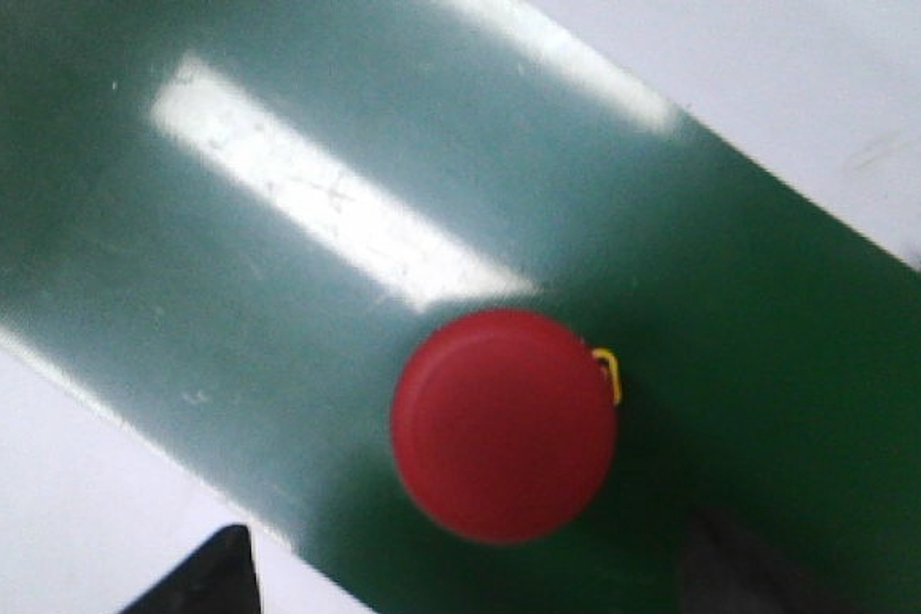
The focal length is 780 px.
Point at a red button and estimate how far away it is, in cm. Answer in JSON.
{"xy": [505, 414], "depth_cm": 14.3}
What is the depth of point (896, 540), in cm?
20.0
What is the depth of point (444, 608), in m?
0.206
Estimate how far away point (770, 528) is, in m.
0.201
